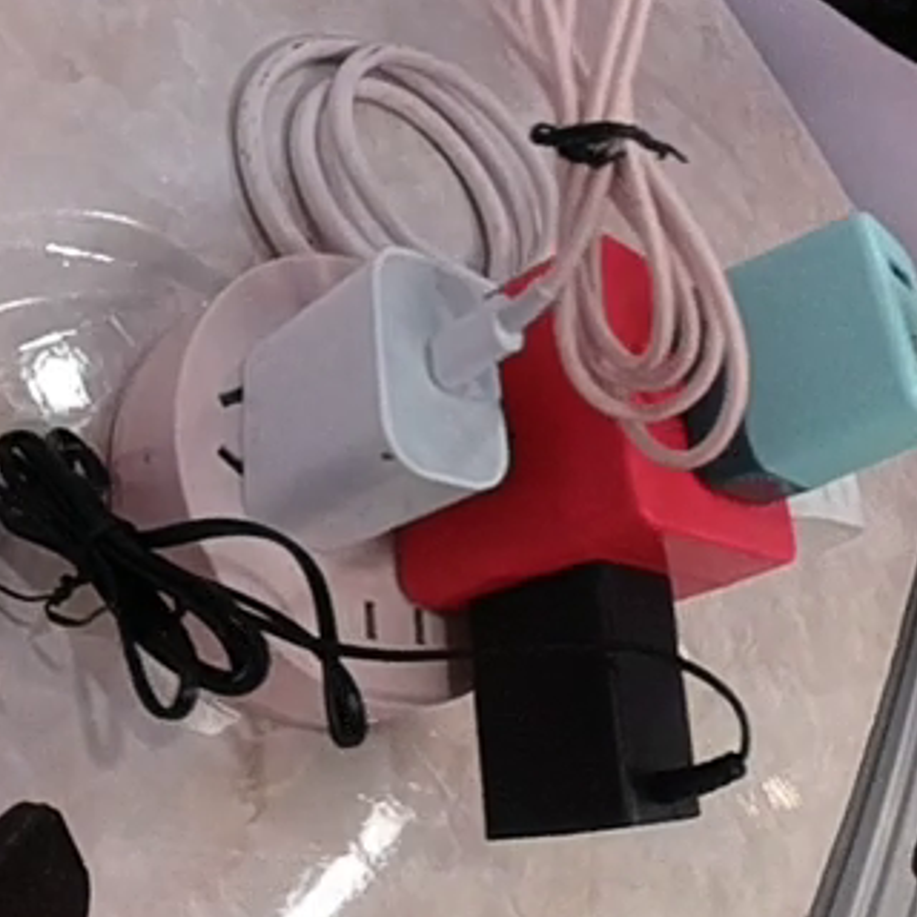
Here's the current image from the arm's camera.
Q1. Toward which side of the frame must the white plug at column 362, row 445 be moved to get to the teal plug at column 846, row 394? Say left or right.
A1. right

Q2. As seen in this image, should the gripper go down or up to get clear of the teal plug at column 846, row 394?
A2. down

